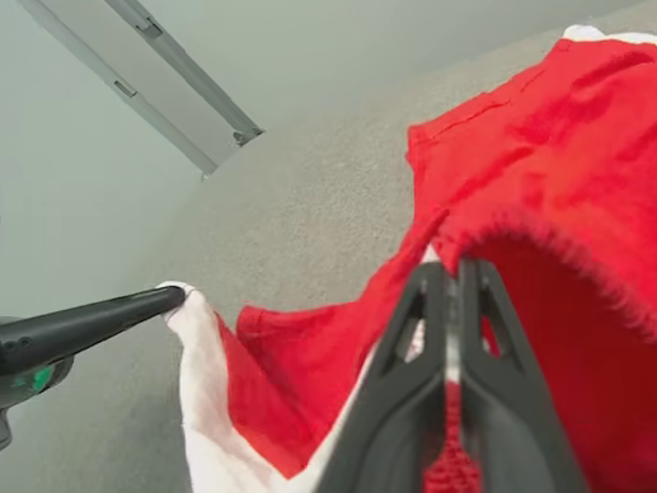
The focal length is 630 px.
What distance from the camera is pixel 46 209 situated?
0.961 metres

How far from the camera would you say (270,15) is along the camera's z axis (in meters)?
0.900

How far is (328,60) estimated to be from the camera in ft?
2.990

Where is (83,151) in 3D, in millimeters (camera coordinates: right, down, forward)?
(-361, -143, 996)

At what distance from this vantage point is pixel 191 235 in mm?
581

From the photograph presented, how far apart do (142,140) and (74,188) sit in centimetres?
13.1

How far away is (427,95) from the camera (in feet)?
1.448

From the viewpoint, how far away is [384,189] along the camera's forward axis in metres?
0.385

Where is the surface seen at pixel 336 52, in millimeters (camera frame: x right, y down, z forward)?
(13, -277, 892)

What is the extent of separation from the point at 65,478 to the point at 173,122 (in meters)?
0.739

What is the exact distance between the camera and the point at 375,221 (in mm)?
366

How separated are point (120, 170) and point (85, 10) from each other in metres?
0.254

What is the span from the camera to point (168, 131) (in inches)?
42.26

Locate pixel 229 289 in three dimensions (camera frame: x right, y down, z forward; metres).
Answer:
(-0.066, 0.029, 0.444)

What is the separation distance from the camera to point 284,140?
0.591 metres
